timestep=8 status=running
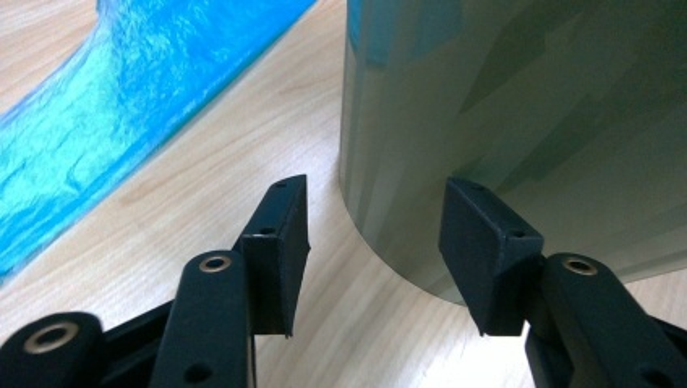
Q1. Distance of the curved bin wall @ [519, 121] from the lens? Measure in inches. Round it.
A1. 4

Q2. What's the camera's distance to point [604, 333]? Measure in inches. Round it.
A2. 2

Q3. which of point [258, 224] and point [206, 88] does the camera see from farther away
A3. point [206, 88]

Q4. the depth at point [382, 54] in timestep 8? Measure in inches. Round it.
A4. 4

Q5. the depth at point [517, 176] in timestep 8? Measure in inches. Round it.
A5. 4

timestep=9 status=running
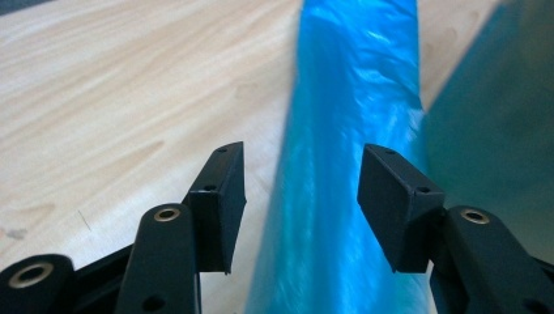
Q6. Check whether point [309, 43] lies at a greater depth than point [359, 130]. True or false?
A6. True.

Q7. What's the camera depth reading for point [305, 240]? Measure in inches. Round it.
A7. 7

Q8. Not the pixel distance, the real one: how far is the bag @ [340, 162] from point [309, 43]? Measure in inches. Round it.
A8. 5

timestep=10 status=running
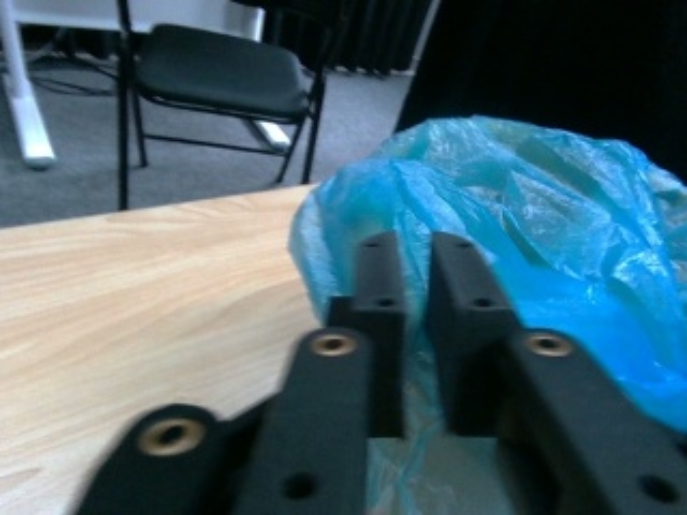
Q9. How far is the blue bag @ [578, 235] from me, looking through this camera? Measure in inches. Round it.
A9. 7

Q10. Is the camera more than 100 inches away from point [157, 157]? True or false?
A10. False.

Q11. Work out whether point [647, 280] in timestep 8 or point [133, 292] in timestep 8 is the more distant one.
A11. point [647, 280] in timestep 8

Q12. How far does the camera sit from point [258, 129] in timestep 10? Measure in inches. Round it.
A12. 68

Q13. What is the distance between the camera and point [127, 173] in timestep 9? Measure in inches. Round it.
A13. 7

